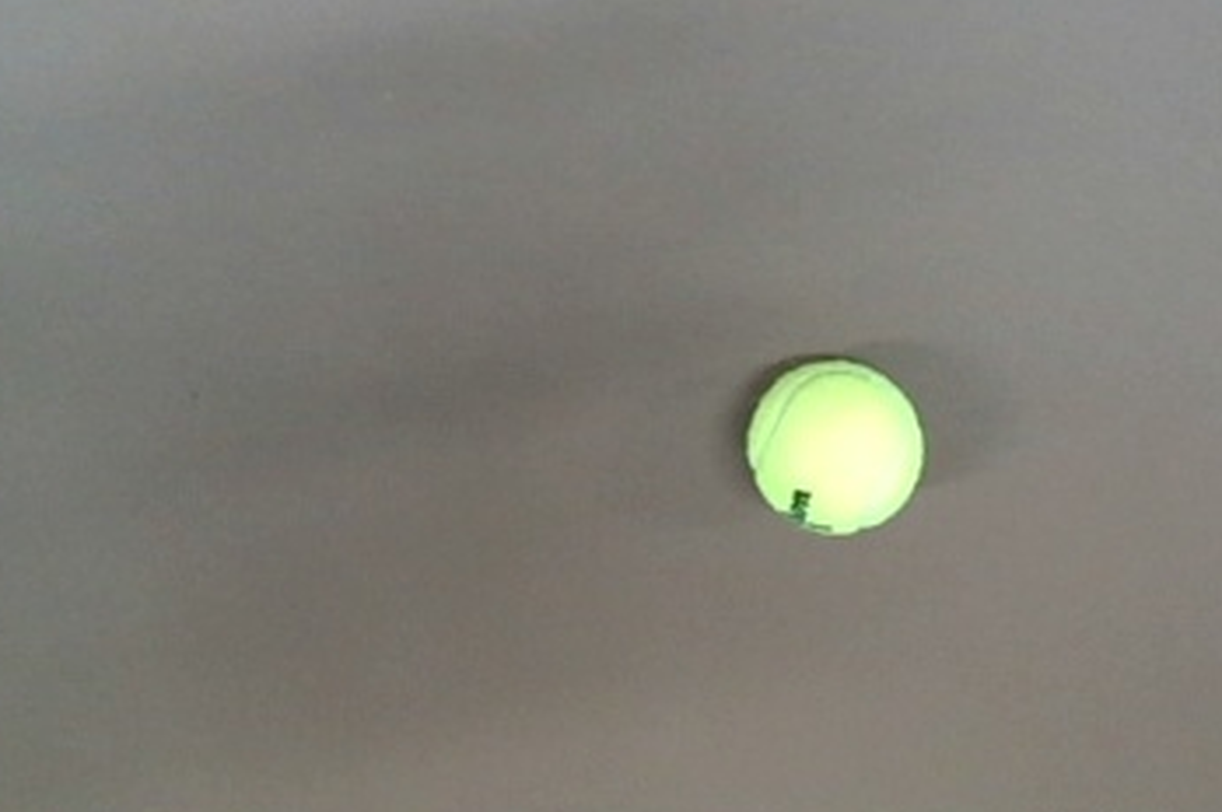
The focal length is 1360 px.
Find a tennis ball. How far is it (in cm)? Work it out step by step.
Location: (838, 446)
Endpoints: (747, 448), (922, 448)
Apparent span = 922 − 747 = 175 px
Actual span ≈ 6.7 cm
Depth = focal length × actual span / apparent span = 1360 × 6.7 / 175 = 52.1 cm
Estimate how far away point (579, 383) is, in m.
0.56
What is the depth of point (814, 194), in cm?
52.6
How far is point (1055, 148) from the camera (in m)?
0.52
